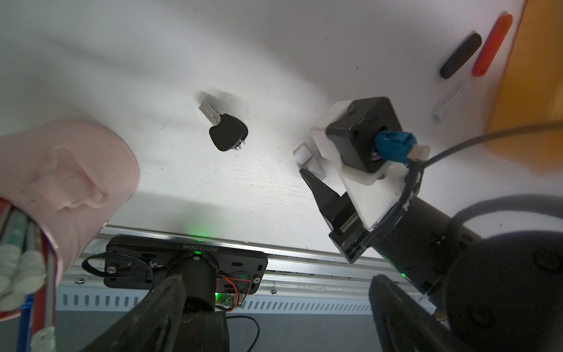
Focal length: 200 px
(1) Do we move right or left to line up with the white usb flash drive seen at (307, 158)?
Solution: right
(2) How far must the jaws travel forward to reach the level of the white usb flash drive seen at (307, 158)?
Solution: approximately 16.9 centimetres
